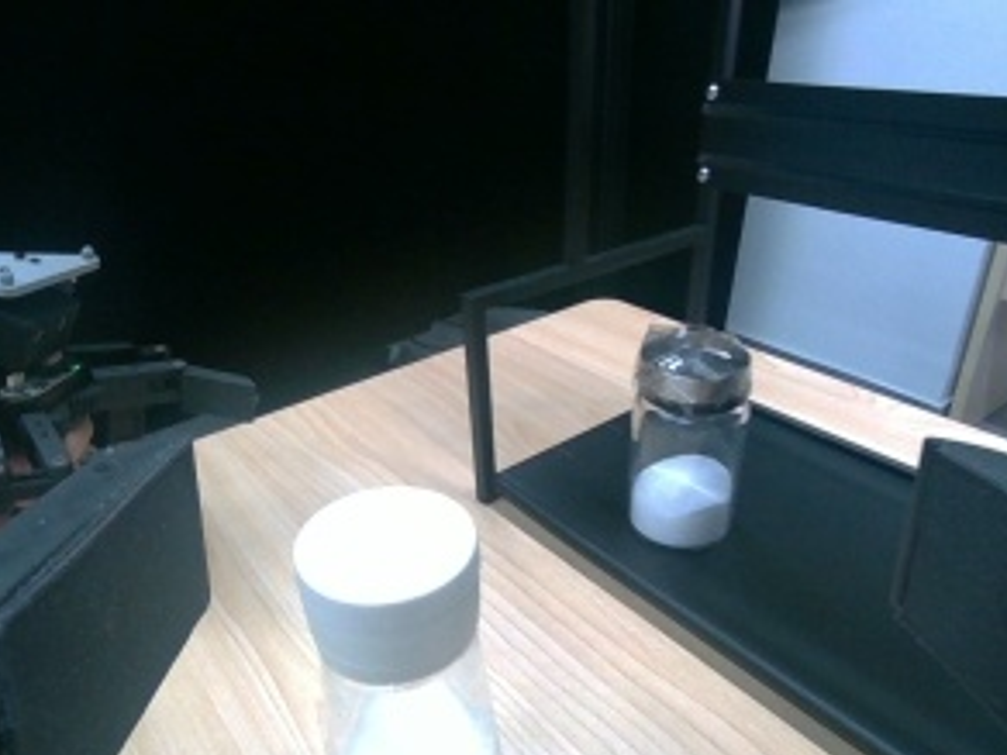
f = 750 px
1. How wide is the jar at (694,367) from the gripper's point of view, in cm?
The jar at (694,367): about 6.0 centimeters.
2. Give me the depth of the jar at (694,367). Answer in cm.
The jar at (694,367) sits about 39.5 centimeters away.
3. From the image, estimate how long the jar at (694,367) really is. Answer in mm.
Roughly 126 millimeters.
